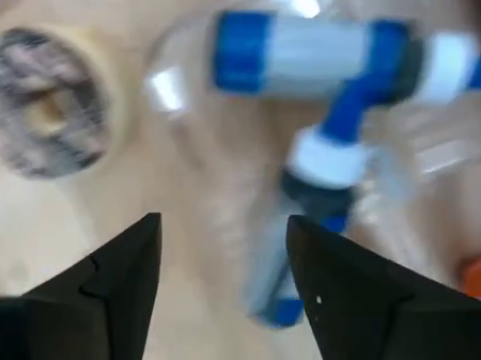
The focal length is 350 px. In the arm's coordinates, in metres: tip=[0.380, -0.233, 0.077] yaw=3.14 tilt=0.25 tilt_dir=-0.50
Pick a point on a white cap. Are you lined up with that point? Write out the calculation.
White cap: pixel (326, 162)
Spot straight below the gripper: (247, 167)
Offset right in the image ~ 0.034 m
Offset up in the image ~ 0.015 m
Image right, in the arm's axes = (cos(yaw), sin(yaw)) = (cos(3.14), sin(3.14)) = (-1.000, 0.002)
Image up, in the arm's axes = (-sin(yaw), cos(yaw)) = (-0.002, -1.000)
Move = offset right * image right + offset up * image up = 0.034 * (-1.000, 0.002) + 0.015 * (-0.002, -1.000) = (-0.034, -0.015) m
New position = tip + move = (0.380, -0.233) + (-0.034, -0.015) = (0.346, -0.248) m
Length of the move = sqrt((-0.034)**2 + (-0.015)**2) = 0.037 m
Lined up (within 0.02 m)? 0.037 >= 0.02, so no
